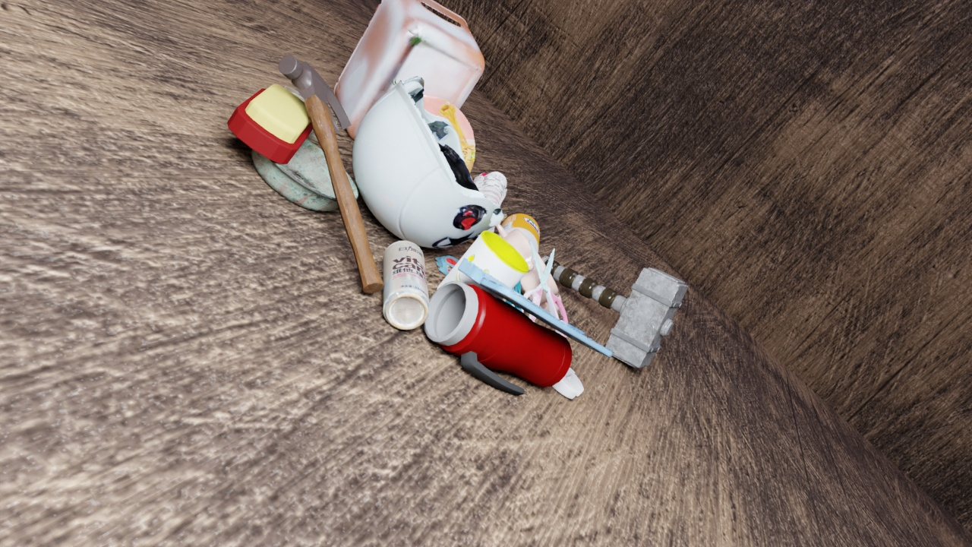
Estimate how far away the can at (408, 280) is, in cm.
83.9
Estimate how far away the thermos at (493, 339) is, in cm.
86.7
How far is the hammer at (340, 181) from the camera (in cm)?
85.3
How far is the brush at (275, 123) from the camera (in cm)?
87.9
